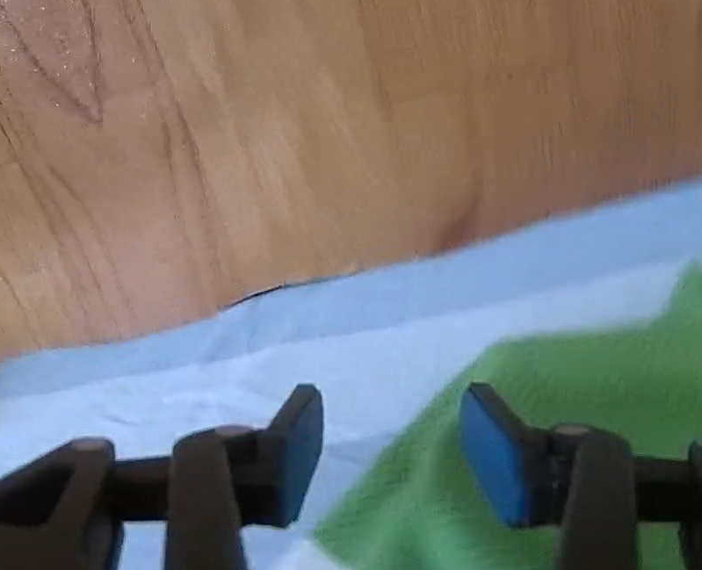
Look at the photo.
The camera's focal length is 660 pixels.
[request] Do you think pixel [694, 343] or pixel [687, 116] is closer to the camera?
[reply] pixel [694, 343]
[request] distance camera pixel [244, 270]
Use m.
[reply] 0.326
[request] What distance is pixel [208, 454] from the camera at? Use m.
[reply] 0.097
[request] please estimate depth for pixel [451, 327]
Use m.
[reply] 0.260
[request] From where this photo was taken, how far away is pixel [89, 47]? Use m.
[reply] 0.261
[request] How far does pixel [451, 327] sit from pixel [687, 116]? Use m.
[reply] 0.164
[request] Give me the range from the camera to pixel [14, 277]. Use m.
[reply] 0.325
